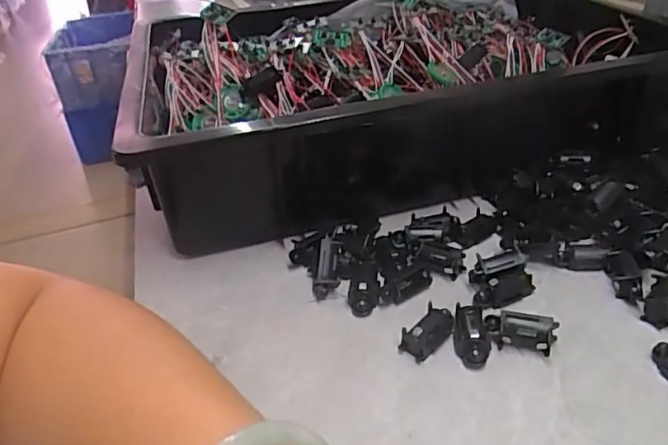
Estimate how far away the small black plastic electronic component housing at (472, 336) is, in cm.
29.9
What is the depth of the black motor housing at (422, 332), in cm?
30.5
